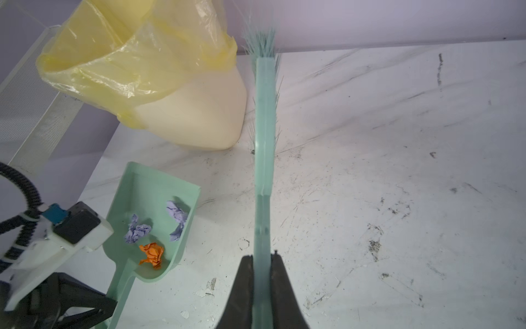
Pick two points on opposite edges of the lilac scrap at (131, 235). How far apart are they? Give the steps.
True span ≈ 3.5 cm
Edges: (126, 242), (140, 224)
Apparent span = √((140 - 126)² + (242 - 224)²) = 23 px
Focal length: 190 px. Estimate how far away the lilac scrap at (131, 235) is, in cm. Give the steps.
Distance from the camera = focal length · true span / apparent span = 190 · 3.5 / 23 = 28.9 cm
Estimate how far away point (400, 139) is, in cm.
32.1
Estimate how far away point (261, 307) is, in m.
0.074
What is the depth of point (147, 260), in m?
0.265
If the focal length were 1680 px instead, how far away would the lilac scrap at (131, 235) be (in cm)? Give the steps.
Distance from the camera = focal length · true span / apparent span = 1680 · 3.5 / 23 = 255.7 cm
